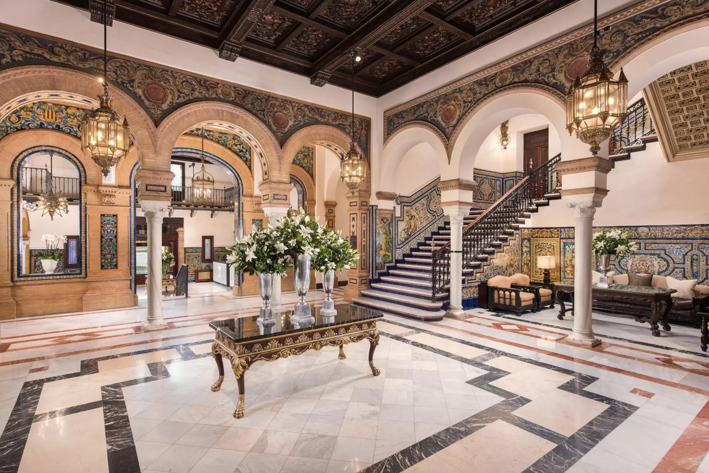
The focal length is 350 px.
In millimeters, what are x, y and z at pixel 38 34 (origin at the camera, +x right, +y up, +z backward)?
(-4670, 2977, -5102)

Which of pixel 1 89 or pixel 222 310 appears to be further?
pixel 222 310

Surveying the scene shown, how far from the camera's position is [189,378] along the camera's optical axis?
4.10 meters

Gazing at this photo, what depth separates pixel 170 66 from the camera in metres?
6.16

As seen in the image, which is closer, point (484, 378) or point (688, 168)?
point (484, 378)

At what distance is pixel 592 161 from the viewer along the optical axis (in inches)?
197

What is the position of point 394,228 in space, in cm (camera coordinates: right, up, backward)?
(111, 23, -955)

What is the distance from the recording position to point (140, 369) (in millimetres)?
4398

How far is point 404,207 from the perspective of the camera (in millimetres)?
10664

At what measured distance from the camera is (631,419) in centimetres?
316

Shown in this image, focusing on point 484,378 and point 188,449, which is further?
point 484,378

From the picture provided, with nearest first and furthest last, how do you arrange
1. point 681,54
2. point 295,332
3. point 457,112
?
point 295,332, point 681,54, point 457,112

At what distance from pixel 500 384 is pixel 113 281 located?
8.89m

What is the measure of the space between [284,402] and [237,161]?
333 inches

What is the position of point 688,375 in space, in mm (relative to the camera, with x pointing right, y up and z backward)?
(4011, -1667, -4152)

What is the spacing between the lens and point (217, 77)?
260 inches

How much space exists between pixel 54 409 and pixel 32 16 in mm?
5473

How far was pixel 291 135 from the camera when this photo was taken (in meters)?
7.55

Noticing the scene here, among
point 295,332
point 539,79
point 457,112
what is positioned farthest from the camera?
point 457,112

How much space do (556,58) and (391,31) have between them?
2.75 m

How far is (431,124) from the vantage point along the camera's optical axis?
7.68 metres

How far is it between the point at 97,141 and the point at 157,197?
185cm

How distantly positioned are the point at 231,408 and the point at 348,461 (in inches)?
55.0
